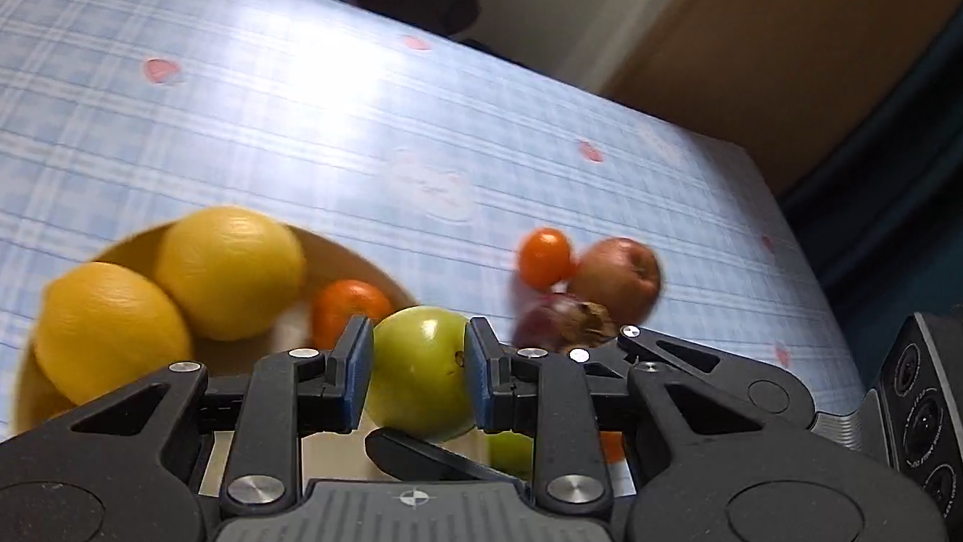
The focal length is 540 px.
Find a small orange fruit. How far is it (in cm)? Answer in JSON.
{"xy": [544, 258], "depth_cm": 31.0}
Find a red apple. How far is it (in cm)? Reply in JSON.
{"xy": [616, 280], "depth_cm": 29.1}
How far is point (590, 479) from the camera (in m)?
0.060
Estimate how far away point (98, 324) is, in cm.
15.4
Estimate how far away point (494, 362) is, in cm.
11.0
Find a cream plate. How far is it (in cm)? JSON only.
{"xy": [354, 258], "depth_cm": 25.2}
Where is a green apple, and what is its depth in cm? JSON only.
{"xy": [423, 392], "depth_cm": 14.4}
